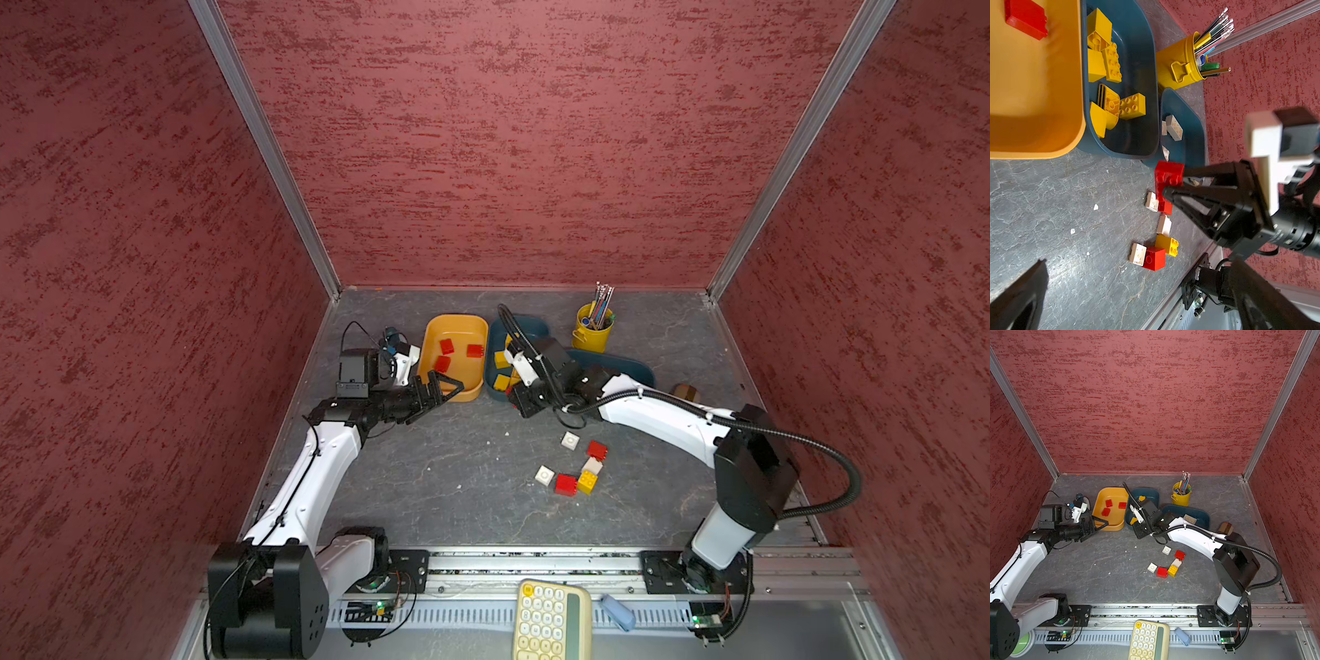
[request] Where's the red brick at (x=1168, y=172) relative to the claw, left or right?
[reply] Right.
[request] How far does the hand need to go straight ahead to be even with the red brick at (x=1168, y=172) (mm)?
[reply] 129 mm.
